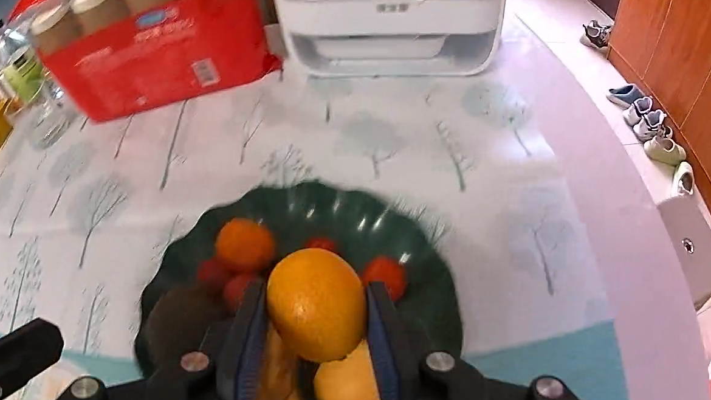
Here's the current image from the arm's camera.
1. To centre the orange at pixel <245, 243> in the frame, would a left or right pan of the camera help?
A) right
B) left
B
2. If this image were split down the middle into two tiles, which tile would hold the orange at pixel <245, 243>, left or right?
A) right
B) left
B
